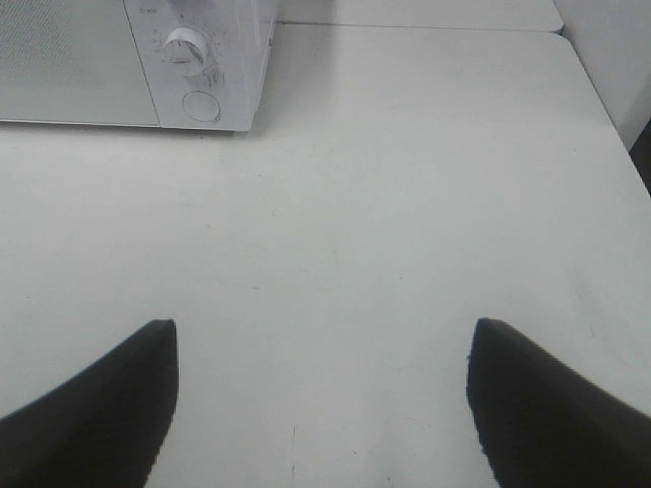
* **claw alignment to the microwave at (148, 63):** Left by 15.2 cm, up by 4.4 cm.
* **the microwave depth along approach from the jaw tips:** 38.7 cm.
